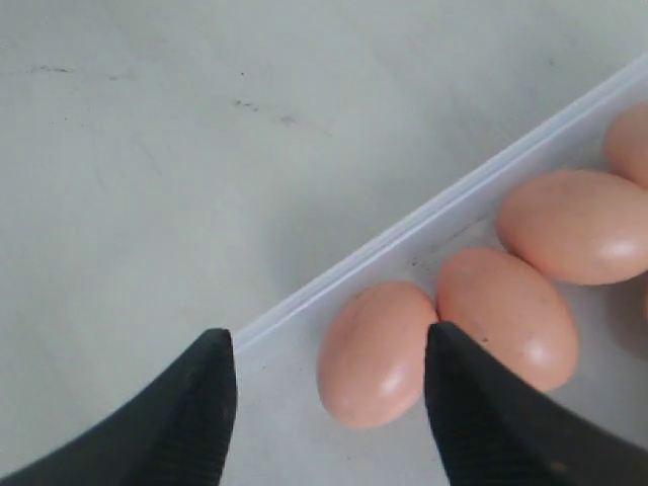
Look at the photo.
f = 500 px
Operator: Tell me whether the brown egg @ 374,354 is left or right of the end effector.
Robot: right
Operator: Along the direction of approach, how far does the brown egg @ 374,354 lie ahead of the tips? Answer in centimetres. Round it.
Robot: 5 centimetres
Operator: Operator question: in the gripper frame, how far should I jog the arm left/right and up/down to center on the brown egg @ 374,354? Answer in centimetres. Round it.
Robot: right: 2 centimetres and down: 3 centimetres
